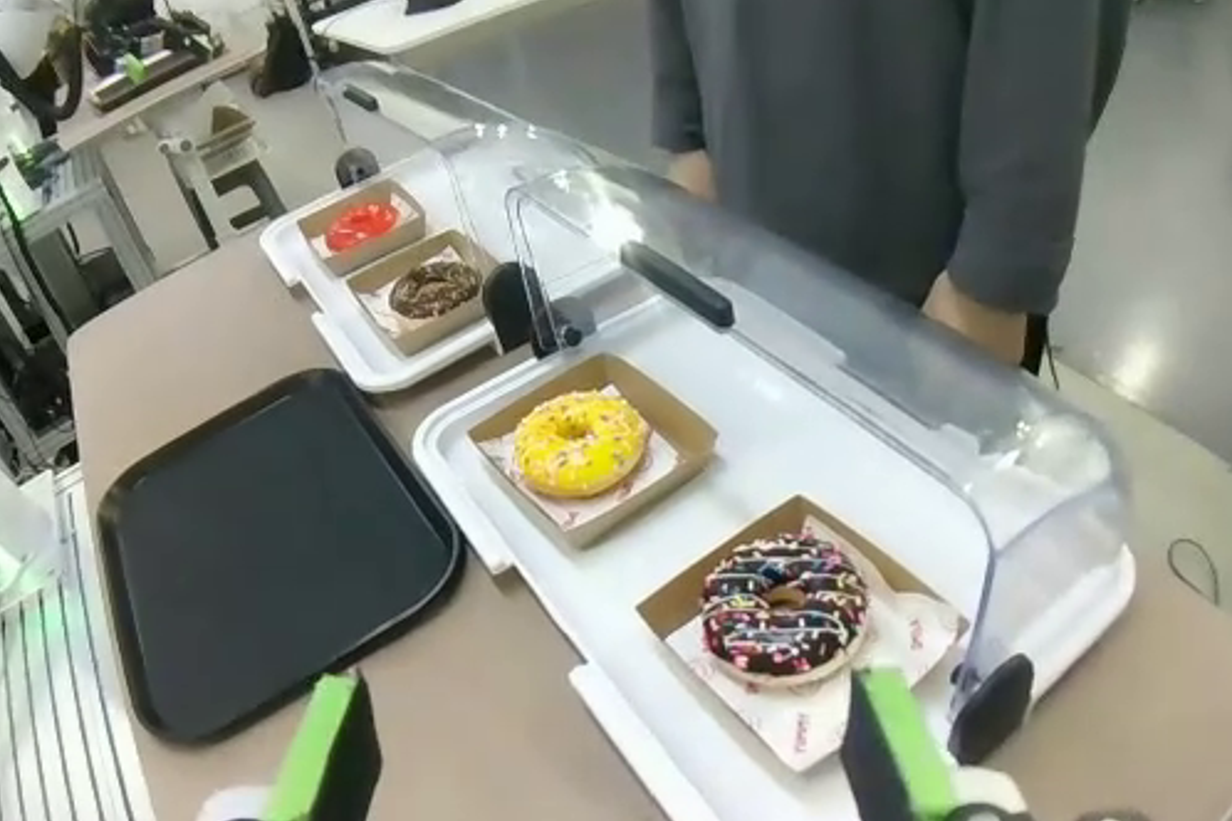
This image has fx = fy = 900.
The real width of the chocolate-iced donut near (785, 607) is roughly 9 cm.
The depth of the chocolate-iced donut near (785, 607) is 46 cm.
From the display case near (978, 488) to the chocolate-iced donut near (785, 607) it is 16 cm.
